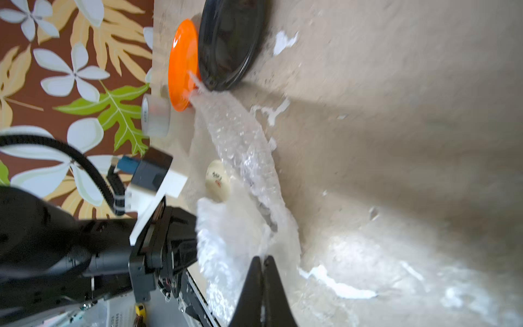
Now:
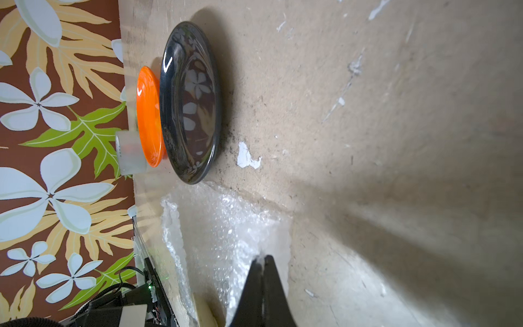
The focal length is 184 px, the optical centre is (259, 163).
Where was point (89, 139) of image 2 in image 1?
[114, 113]
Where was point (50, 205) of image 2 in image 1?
[70, 170]
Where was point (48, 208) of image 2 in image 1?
[68, 174]
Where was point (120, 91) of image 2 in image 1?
[146, 72]
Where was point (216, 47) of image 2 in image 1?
out of view
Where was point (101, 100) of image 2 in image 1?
[128, 78]
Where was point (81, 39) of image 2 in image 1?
[118, 23]
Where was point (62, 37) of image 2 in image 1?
[103, 19]
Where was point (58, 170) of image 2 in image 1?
[83, 137]
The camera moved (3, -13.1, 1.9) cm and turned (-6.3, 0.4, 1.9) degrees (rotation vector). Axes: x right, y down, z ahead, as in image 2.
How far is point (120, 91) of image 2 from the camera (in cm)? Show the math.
Same point in image 1: (146, 72)
Lens distortion: small, but non-square pixels can throw off triangulation
Depth: about 56.7 cm
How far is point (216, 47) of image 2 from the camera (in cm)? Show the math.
Same point in image 1: out of view, so can't triangulate
Depth: about 17.0 cm
